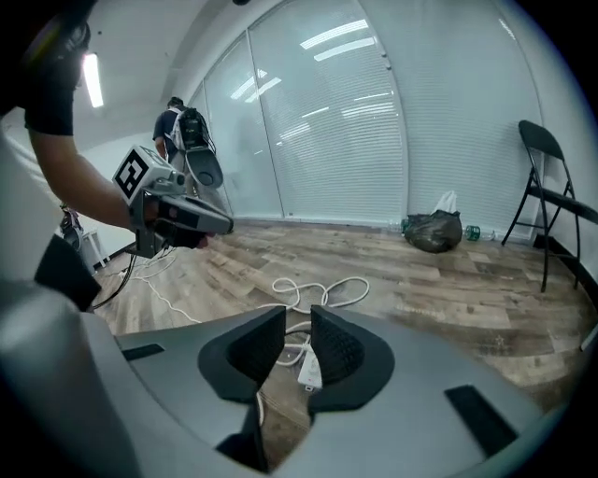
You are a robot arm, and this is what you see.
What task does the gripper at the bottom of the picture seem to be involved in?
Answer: It seems to be handling or reaching for a white power strip with a long cord on the floor.
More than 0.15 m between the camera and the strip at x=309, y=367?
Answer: Yes.
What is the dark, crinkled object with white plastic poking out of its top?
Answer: It is a plastic bag that looks like a trash bag.
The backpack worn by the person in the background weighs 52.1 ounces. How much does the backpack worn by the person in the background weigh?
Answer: The backpack weighs 52.1 ounces.
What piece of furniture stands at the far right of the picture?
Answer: It is a black folding chair.
